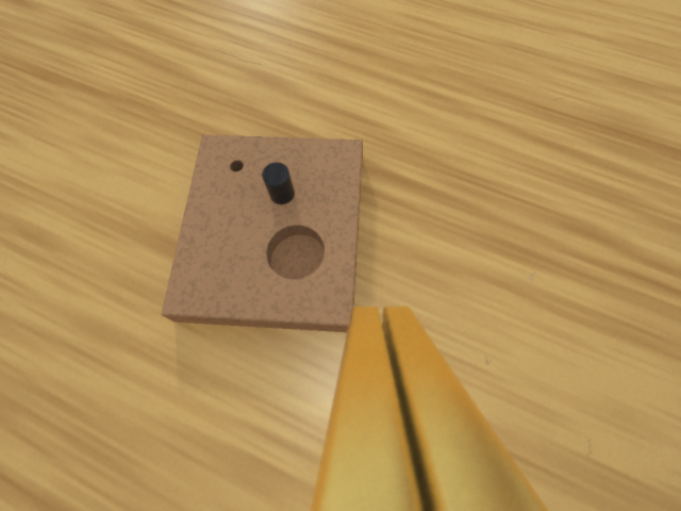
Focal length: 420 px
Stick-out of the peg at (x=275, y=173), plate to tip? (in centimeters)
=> 1.4
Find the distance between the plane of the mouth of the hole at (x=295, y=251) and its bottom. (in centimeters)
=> 0.9
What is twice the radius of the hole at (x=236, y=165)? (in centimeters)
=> 0.5
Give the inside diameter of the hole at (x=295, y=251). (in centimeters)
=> 2.2
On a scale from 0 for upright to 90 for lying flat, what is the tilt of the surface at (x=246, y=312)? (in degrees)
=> 89
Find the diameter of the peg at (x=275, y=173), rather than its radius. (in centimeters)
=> 1.0
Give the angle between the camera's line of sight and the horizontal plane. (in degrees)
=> 68
